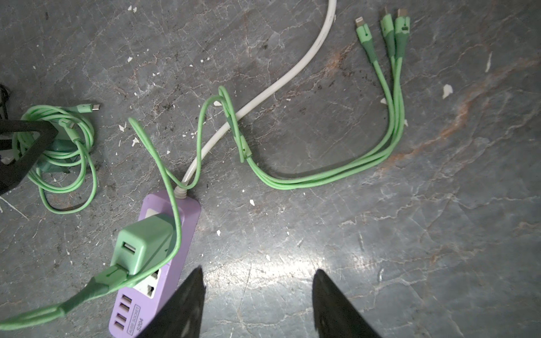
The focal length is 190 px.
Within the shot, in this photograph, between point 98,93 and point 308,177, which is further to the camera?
point 98,93

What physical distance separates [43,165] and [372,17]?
39.3 cm

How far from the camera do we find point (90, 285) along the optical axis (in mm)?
122

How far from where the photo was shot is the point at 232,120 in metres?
0.17

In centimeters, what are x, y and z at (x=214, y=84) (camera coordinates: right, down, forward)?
(-4.9, -8.5, 20.2)

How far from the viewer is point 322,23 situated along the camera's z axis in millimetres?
177

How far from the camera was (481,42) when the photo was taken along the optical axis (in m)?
0.15

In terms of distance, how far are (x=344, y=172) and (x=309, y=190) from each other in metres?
0.04

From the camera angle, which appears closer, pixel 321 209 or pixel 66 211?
pixel 321 209

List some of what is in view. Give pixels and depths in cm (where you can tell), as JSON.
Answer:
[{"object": "lead", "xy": [395, 117], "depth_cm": 16.5}, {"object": "white cord", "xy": [317, 44]}, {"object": "green adapter", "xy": [143, 243], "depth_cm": 14.0}, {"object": "purple strip", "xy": [189, 216], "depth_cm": 19.3}]

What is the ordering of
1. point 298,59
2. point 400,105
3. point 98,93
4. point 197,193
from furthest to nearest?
point 98,93, point 197,193, point 298,59, point 400,105

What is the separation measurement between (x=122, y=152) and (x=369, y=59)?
28.2 centimetres

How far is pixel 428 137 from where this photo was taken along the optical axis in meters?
0.16

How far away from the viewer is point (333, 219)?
0.18 meters

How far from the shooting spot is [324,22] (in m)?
0.17

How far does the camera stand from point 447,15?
157 mm

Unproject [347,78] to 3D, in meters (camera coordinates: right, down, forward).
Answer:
(0.081, -0.078, 0.175)

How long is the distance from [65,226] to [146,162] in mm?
155
